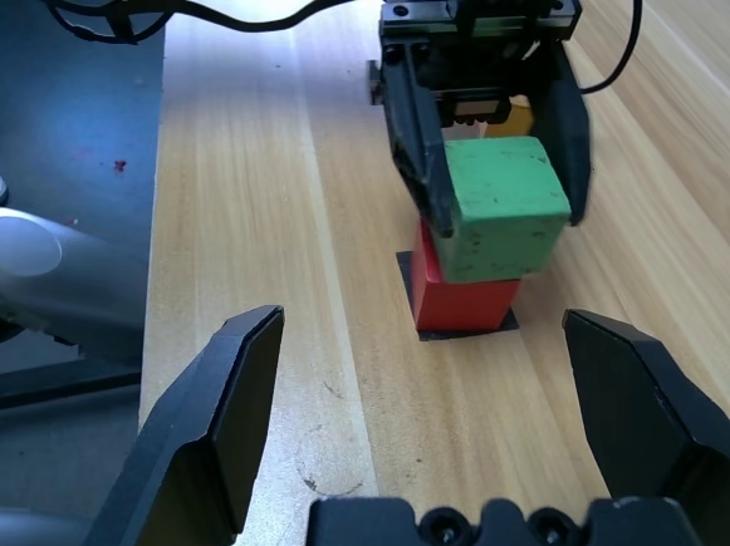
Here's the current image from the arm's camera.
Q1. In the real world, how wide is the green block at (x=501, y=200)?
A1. About 1.5 inches

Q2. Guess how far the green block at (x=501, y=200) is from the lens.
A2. About 6.6 inches

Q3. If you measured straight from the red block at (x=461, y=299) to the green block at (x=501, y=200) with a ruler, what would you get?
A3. About 2.0 inches

